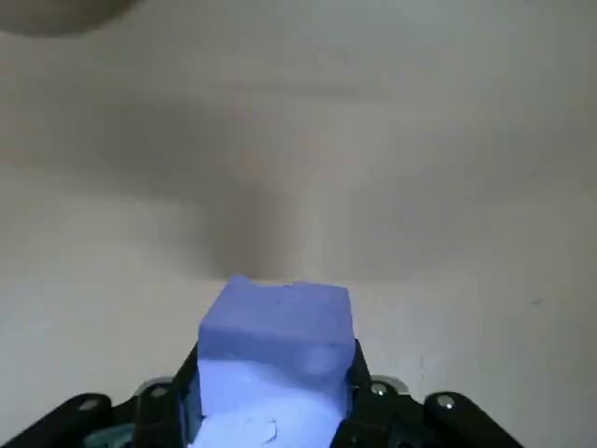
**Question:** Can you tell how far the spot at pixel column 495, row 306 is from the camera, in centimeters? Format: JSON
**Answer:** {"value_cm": 28.1}

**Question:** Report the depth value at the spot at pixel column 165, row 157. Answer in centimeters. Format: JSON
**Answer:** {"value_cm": 25.1}

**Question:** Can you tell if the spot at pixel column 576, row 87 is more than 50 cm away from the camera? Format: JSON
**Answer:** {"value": false}

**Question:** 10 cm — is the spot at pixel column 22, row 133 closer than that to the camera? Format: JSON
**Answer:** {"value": false}

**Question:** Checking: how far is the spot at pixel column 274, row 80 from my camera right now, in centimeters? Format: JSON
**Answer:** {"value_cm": 25.4}

